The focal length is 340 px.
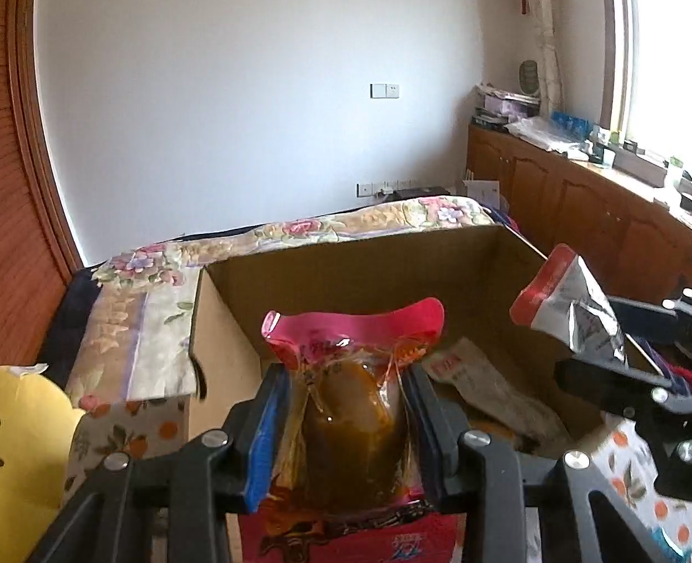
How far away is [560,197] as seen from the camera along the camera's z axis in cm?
138.9

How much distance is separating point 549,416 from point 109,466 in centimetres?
32.4

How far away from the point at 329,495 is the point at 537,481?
6.0 cm

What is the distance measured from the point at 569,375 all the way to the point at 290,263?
23.2 cm

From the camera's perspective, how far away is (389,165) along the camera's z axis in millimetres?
1981

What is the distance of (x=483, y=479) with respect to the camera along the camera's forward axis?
0.205ft

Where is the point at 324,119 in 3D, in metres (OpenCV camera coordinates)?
(-0.117, -0.885, 1.720)

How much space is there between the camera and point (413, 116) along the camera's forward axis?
183.5 cm

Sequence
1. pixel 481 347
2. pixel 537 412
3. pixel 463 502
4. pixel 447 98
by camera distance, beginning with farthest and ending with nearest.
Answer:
pixel 447 98 → pixel 481 347 → pixel 537 412 → pixel 463 502

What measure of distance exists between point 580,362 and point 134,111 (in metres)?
1.949

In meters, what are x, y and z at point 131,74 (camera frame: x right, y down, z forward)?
(-1.091, -1.051, 1.242)

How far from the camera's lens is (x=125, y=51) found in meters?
1.158

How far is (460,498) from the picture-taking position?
0.212ft

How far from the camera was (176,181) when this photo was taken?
1.651 m

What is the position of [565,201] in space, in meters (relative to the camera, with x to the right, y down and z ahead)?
(1.051, -0.385, 1.364)

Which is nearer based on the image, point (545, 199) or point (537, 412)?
point (537, 412)

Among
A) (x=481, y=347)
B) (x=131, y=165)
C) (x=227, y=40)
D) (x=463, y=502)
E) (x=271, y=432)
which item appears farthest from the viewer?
(x=131, y=165)

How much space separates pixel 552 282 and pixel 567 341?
1.47 inches

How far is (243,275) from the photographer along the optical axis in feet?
0.940

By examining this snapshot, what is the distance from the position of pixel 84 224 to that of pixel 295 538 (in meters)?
2.170

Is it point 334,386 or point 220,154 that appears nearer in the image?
point 334,386

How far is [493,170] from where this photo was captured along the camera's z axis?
1.844 meters

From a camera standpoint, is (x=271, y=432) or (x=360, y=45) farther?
(x=360, y=45)
